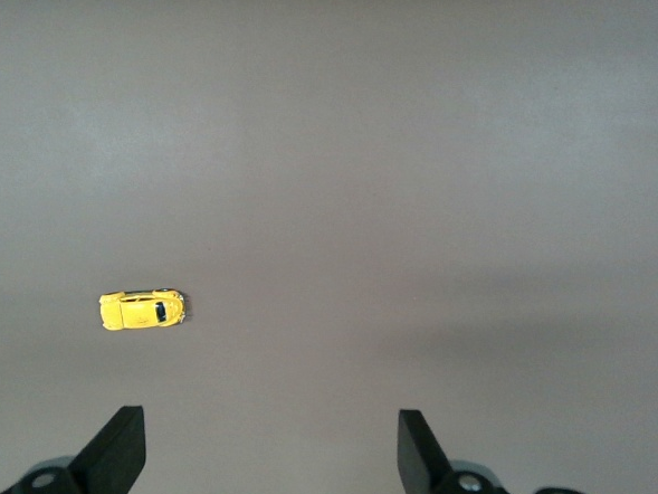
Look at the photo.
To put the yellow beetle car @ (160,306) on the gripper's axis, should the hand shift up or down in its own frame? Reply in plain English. You'd move down.
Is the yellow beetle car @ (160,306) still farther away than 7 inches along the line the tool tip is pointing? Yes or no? yes
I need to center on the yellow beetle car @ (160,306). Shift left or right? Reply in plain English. Left, no doubt.
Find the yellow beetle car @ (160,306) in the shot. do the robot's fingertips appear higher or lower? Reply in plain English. The robot's fingertips are lower in the shot.
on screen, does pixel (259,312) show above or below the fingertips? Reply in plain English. In the photo, pixel (259,312) is above the fingertips.
